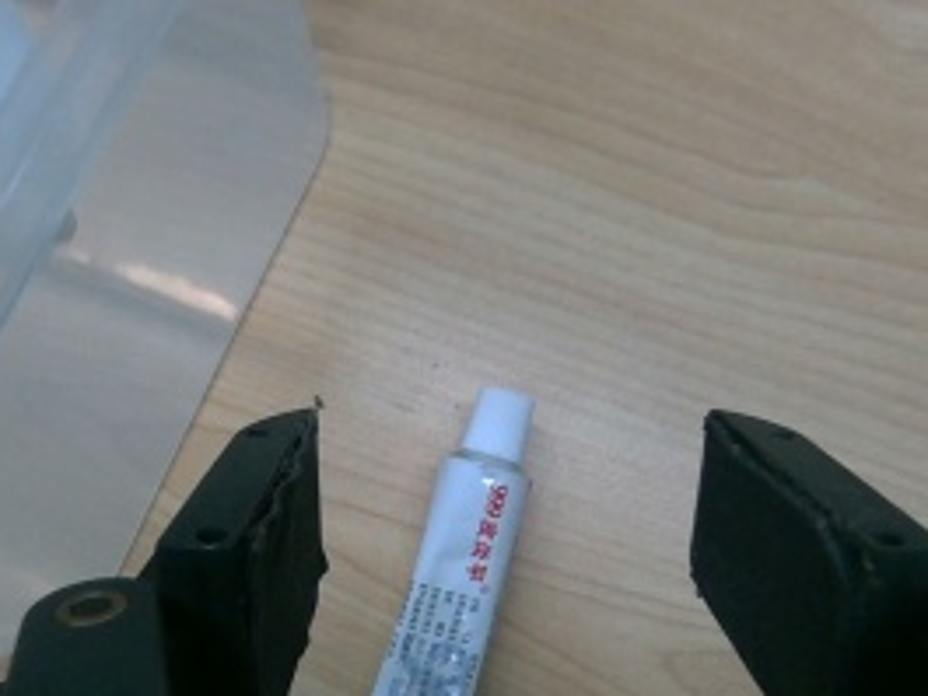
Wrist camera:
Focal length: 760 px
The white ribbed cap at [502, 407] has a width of 1.3 centimeters.
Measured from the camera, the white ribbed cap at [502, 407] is 18.2 centimeters away.
